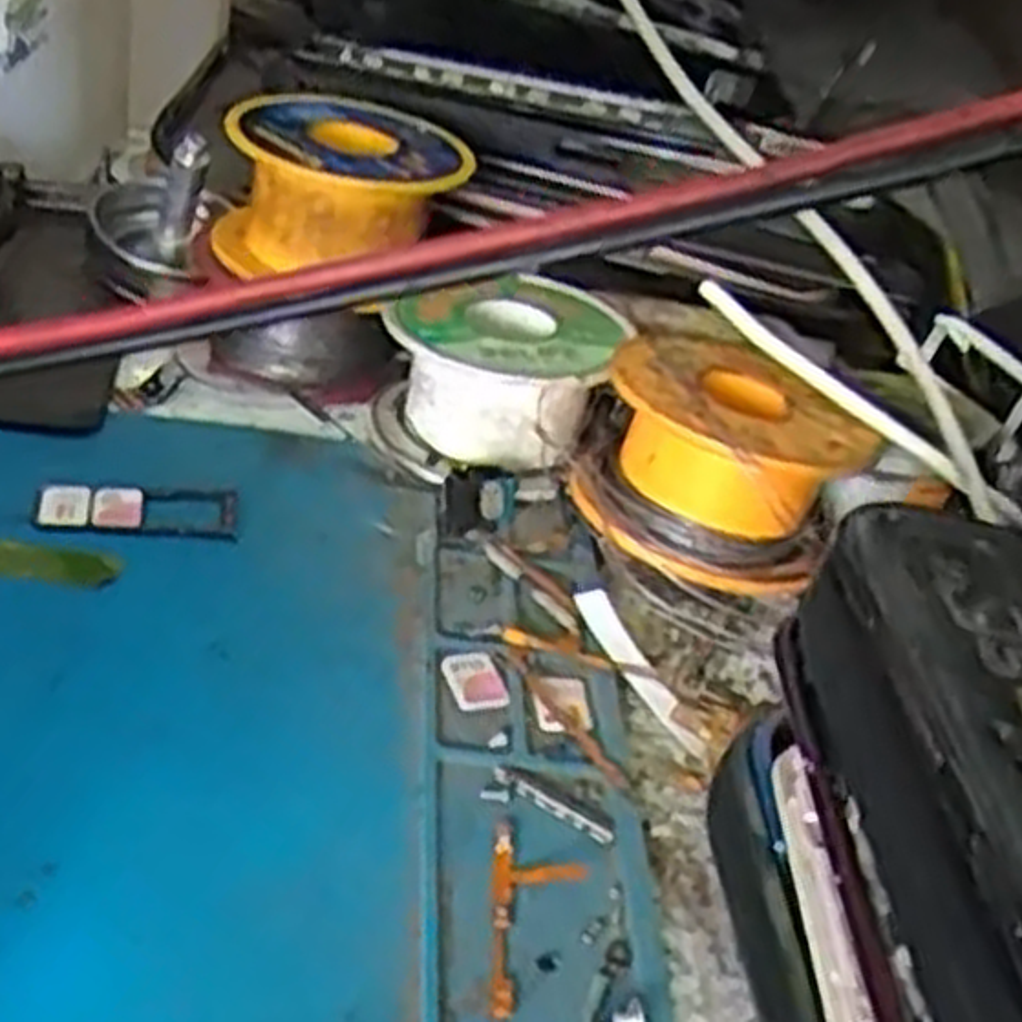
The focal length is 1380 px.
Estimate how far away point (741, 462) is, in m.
0.26
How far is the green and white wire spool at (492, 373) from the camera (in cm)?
29.8
